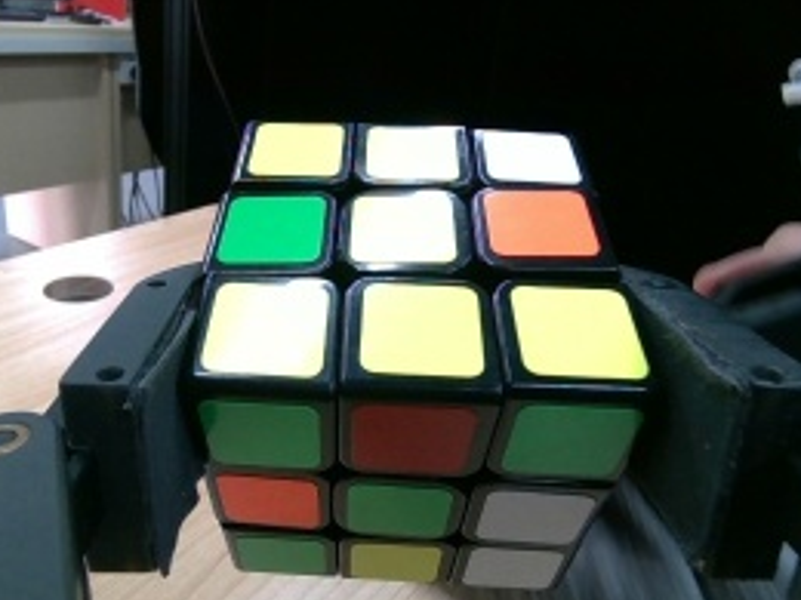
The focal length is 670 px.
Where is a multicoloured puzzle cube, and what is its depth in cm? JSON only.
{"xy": [420, 370], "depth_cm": 8.2}
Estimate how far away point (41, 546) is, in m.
0.06
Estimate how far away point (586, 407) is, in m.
0.08
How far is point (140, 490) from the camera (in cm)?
7.5
